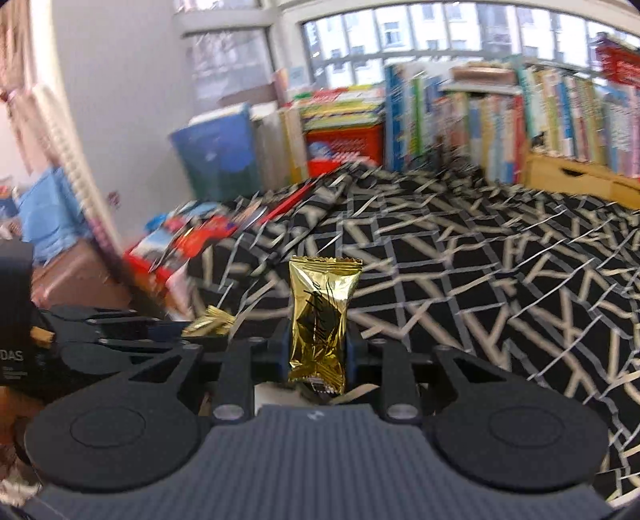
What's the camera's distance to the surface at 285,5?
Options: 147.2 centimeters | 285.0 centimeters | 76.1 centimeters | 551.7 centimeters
76.1 centimeters
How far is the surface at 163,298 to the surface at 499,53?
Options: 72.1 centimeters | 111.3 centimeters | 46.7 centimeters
111.3 centimeters
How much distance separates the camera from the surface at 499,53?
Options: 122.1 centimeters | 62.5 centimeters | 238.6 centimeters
62.5 centimeters
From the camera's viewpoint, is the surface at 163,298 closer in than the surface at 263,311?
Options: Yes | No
No
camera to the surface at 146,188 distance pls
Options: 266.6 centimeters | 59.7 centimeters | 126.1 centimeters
59.7 centimeters
